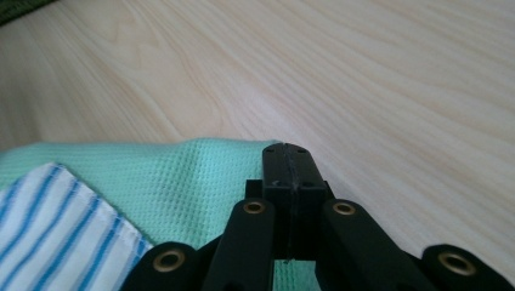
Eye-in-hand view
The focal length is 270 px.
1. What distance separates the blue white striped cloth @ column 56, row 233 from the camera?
Approx. 121 mm
